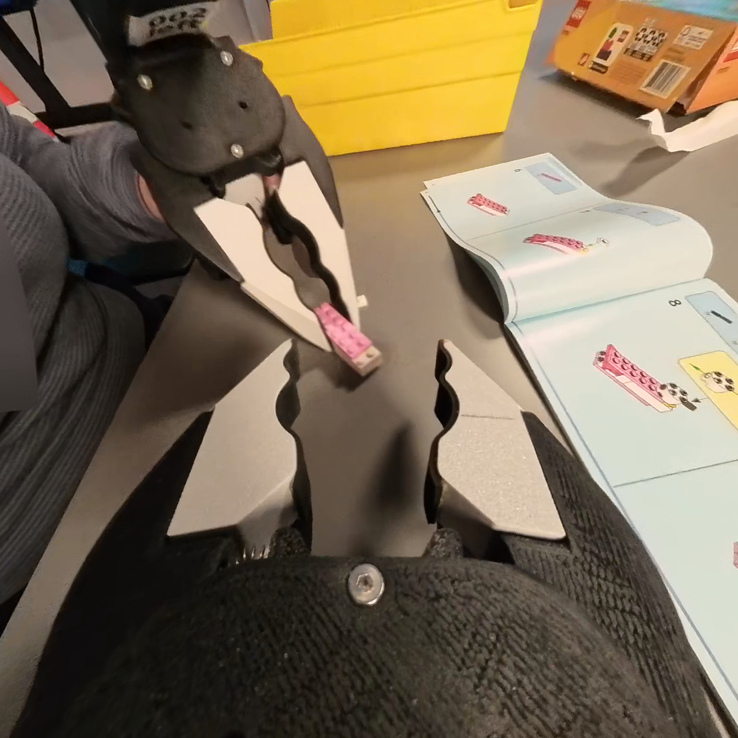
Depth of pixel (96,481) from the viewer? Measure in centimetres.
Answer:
17.8 centimetres
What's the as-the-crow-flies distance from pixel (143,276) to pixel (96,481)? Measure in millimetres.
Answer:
346 millimetres
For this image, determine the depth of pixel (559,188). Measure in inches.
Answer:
10.5 inches
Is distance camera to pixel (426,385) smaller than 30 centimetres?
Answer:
Yes
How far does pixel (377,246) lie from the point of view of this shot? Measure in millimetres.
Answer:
259 millimetres
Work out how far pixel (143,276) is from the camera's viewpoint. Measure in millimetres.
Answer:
424 millimetres
